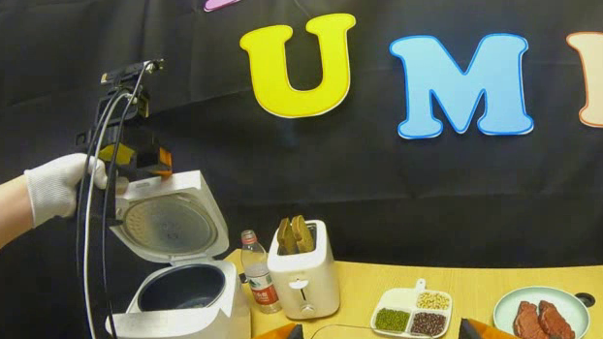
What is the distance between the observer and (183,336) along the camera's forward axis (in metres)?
0.388

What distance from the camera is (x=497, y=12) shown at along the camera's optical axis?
1.904 feet

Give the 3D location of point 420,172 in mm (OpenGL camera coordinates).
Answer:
(300, -7, -753)

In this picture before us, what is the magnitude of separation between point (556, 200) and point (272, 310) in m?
0.781

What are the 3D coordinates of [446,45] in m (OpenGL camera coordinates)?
(0.332, 0.361, -0.656)

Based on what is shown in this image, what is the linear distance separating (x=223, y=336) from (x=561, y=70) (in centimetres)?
97.4

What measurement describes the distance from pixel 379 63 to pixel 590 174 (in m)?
0.651

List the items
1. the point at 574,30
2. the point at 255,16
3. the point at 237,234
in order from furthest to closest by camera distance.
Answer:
the point at 237,234 → the point at 255,16 → the point at 574,30

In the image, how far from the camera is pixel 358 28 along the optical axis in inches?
28.68

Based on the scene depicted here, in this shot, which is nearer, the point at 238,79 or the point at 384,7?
the point at 384,7

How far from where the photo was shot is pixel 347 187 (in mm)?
838

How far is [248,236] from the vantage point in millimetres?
618

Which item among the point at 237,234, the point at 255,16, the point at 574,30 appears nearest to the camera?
the point at 574,30

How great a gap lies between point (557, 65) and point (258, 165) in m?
0.882

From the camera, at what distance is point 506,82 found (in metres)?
0.617

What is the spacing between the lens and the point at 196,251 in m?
0.632

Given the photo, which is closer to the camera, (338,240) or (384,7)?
(384,7)

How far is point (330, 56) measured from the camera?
76.5cm

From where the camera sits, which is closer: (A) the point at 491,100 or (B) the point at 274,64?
(A) the point at 491,100

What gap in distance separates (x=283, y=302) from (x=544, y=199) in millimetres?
707

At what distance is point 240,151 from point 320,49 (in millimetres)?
400

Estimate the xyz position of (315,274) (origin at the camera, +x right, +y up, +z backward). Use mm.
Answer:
(20, -227, -569)

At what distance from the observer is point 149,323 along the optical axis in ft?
1.377
